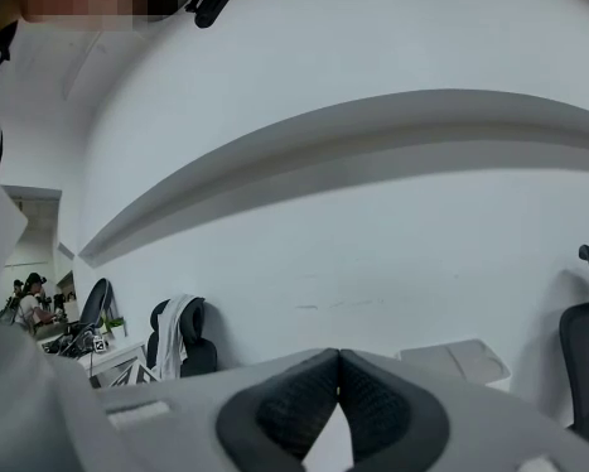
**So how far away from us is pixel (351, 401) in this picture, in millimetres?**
80

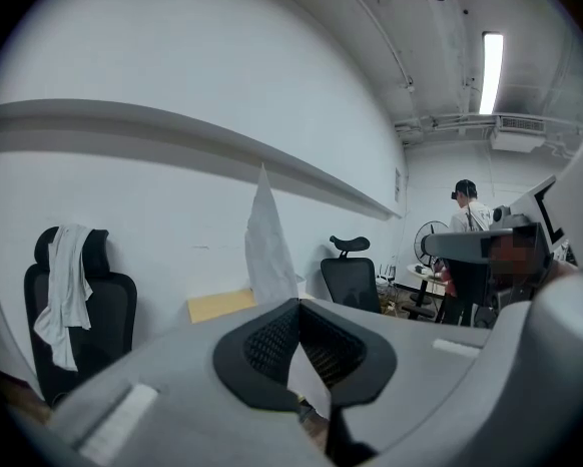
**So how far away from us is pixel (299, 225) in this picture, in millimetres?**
1043

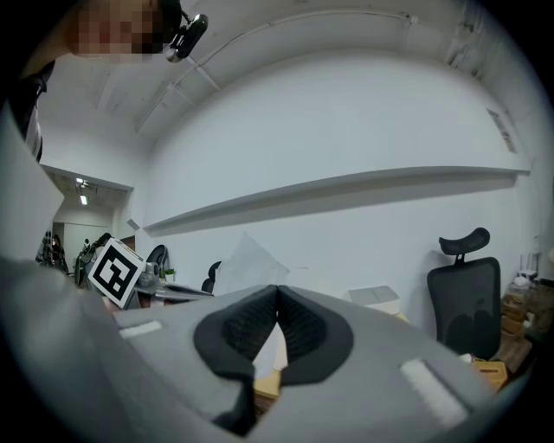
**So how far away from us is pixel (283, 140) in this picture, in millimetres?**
786

